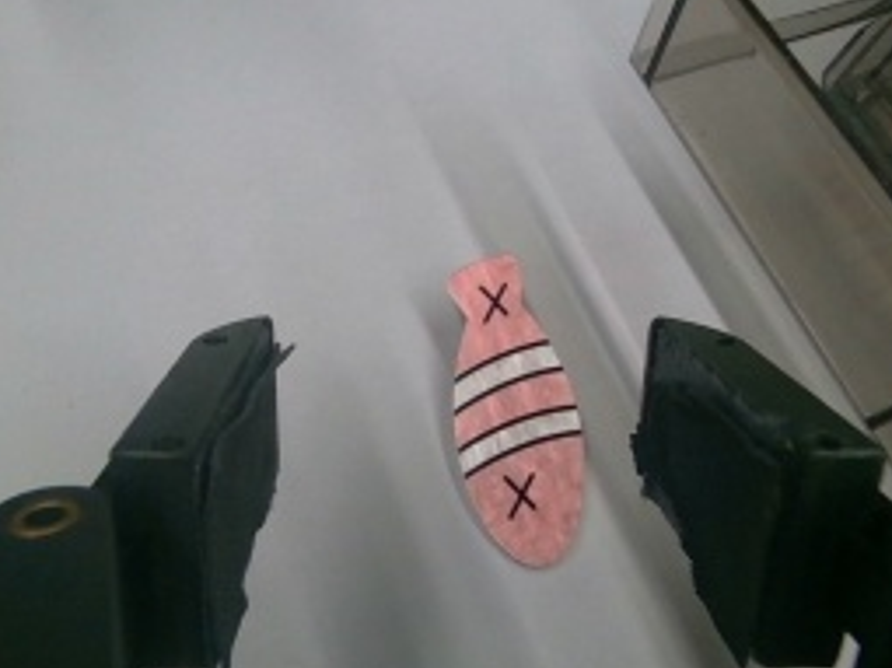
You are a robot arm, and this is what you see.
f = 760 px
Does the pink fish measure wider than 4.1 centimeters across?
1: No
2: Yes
1: No
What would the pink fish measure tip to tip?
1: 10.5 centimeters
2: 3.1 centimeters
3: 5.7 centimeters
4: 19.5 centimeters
3: 5.7 centimeters
